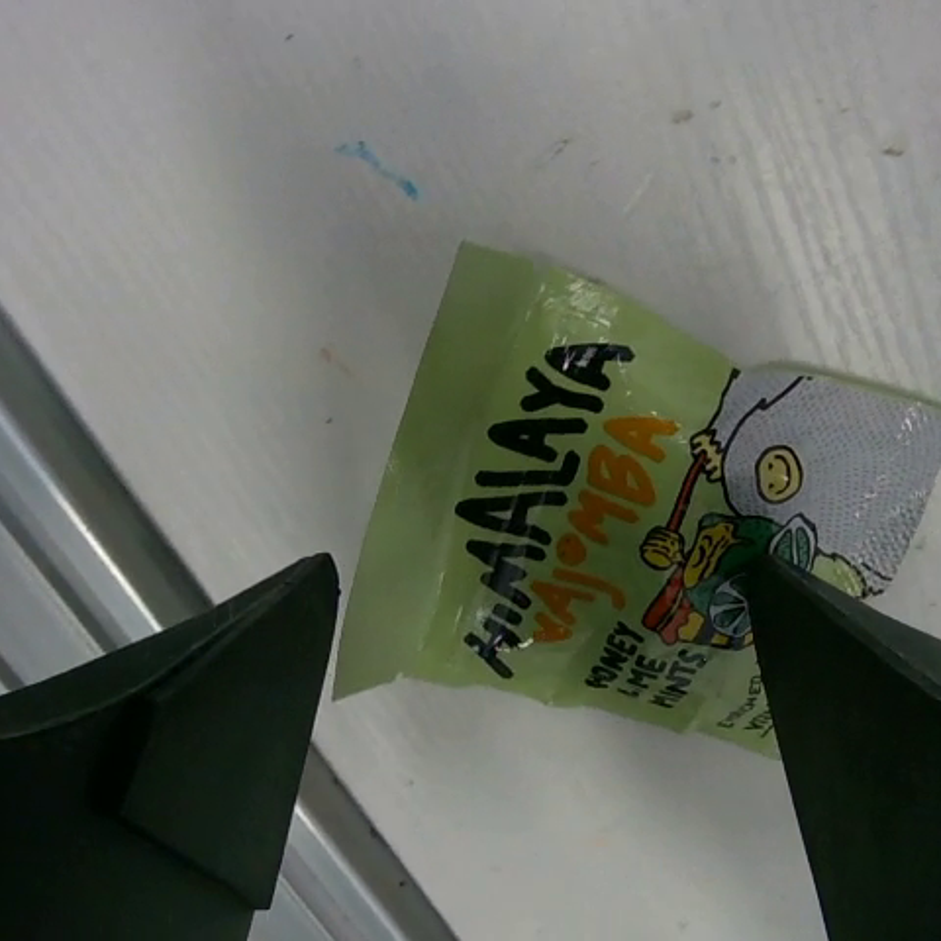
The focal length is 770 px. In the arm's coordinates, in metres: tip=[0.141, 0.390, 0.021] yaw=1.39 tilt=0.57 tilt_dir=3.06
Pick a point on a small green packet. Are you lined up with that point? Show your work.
Small green packet: pixel (587, 475)
Spot straight below the gripper: (542, 569)
Error right in the image ~ 0.009 m
Error up in the image ~ 0.020 m
Image right, in the arm's axes = (cos(yaw), sin(yaw)) = (cos(1.39), sin(1.39)) = (0.180, 0.984)
Image up, in the arm's axes = (-sin(yaw), cos(yaw)) = (-0.984, 0.180)
Move = error right * image right + error up * image up = 0.009 * (0.180, 0.984) + 0.020 * (-0.984, 0.180) = (-0.018, 0.012) m
New position = tip + move = (0.141, 0.390) + (-0.018, 0.012) = (0.123, 0.402) m
Length of the move = sqrt((-0.018)**2 + 0.012**2) = 0.022 m
Lined up (within 0.02 m)? 0.022 >= 0.02, so no
